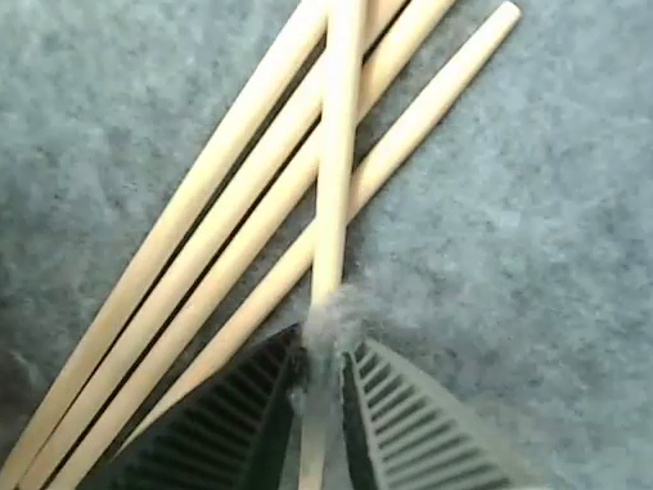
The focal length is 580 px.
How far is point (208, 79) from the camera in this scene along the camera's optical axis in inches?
3.88

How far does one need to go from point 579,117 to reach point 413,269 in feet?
0.130

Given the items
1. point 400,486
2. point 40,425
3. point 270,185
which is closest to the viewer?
point 400,486

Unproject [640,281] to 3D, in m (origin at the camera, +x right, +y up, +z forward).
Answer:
(0.061, -0.007, 0.111)

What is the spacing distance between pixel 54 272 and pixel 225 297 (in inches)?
1.37

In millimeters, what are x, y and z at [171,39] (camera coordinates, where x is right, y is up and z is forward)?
(-25, 34, 96)

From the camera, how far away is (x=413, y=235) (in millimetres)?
109

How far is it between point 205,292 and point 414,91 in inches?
2.16

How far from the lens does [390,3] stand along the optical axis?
8.8 centimetres

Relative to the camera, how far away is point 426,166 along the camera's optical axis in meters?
0.103

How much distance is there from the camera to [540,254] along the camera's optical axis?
0.359 feet

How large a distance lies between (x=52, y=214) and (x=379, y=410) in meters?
0.072

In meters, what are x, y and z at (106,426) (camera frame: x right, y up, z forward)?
(-0.050, -0.041, 0.132)

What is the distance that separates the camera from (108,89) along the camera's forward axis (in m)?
0.101

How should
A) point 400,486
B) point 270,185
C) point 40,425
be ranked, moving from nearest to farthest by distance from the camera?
point 400,486 → point 270,185 → point 40,425

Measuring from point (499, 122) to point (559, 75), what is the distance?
12 mm

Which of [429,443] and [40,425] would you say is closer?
[429,443]

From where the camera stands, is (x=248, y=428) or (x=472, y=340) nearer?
(x=248, y=428)

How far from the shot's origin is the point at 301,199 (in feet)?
0.353

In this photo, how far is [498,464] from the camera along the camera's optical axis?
3.44 inches

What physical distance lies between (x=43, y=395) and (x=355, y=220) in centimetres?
8.4

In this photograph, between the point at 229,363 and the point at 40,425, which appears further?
the point at 40,425

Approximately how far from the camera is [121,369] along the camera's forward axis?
0.404ft
